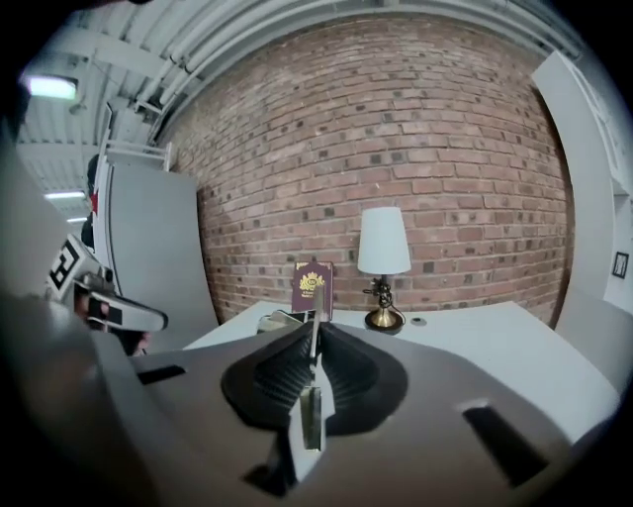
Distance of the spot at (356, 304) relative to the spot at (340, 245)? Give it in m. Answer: ~0.256 meters
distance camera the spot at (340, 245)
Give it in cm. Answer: It's 57.6 centimeters away.
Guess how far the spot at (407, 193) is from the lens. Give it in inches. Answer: Its depth is about 18.4 inches.
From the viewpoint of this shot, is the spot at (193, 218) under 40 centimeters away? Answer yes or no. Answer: no
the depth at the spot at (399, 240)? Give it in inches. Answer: I'd estimate 14.5 inches.
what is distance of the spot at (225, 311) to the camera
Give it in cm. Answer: About 88.9 centimeters from the camera.
